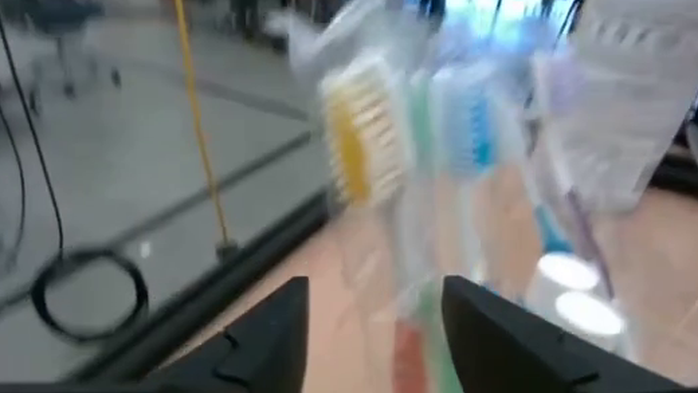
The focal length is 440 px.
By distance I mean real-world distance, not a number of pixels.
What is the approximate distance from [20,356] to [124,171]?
113.3cm

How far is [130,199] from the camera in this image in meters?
1.903

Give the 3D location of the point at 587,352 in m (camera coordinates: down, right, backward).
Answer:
(0.024, 0.037, -0.067)

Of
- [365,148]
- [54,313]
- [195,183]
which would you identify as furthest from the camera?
[195,183]

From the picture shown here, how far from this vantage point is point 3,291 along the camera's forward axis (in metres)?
1.363

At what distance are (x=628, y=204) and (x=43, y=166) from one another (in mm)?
2436

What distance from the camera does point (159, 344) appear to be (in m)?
0.223

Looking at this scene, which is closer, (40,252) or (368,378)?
(368,378)

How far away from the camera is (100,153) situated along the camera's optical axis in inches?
88.37

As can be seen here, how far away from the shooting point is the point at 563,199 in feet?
0.659

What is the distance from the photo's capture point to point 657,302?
309mm

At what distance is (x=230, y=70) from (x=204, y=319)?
3646 mm

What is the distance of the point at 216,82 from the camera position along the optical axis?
3358 millimetres

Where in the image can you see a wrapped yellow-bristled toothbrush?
(364,145)

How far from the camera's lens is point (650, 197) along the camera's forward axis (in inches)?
17.54

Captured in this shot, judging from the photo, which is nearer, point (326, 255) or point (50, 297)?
point (326, 255)

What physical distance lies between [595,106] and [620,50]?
0.046 m

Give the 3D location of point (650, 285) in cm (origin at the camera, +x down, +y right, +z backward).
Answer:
(6.6, 22.3, -32.4)
